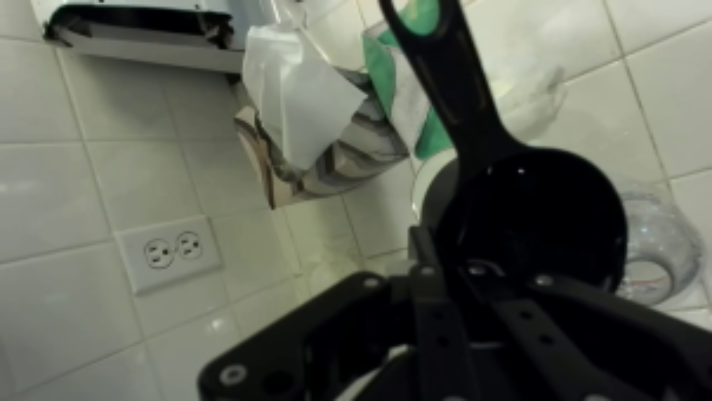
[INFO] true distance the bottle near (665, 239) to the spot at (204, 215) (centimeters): 49.9
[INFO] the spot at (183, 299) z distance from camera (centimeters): 50.1
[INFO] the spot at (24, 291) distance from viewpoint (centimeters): 39.4
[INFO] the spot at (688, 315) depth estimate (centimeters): 35.4
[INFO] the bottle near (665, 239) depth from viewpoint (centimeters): 22.3
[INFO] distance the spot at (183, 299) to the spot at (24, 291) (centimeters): 15.5
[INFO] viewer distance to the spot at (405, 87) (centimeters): 44.4
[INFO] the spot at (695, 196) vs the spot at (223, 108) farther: spot at (223, 108)
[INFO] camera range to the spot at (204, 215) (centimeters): 55.2
